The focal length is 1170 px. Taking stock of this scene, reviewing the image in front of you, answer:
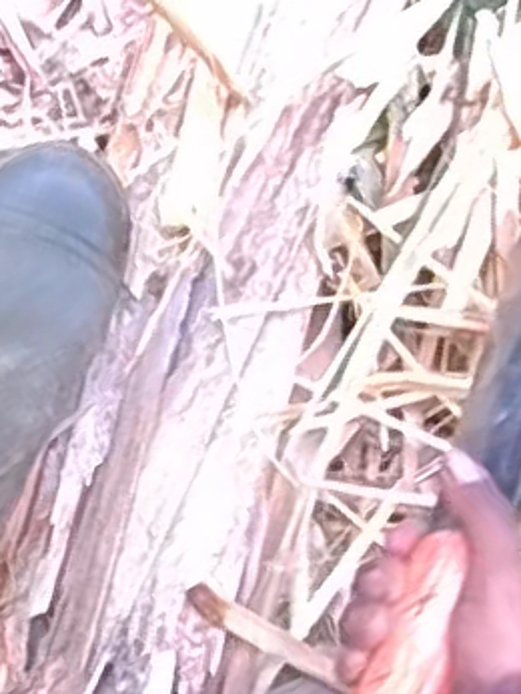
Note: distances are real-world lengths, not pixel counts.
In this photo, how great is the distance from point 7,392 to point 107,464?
0.280 feet

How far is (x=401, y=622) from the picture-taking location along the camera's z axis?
0.415m

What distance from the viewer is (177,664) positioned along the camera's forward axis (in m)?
0.502

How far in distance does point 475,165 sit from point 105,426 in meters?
0.217

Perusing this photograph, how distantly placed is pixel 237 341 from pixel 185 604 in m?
0.122

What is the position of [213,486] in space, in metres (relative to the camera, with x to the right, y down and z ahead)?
(-0.022, 0.063, 0.529)

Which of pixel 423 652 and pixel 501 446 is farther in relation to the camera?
pixel 501 446

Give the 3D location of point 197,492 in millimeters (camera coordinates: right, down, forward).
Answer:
(-29, 66, 528)

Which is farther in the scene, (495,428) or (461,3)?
(461,3)

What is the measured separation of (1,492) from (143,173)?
206 millimetres

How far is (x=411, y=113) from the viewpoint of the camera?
1.927 feet

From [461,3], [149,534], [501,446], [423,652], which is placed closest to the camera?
[423,652]

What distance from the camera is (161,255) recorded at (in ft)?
1.935

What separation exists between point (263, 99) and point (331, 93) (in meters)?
0.041

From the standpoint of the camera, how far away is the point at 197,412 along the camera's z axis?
0.538m

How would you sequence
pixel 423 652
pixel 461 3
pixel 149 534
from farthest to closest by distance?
pixel 461 3 → pixel 149 534 → pixel 423 652

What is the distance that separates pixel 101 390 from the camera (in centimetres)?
57.0

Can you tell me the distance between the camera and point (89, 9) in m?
0.670

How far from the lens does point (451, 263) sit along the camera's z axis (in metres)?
0.580

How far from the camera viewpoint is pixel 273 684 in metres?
0.546

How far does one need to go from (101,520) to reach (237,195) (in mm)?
175

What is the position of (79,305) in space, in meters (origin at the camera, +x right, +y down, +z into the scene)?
(-0.084, -0.019, 0.538)
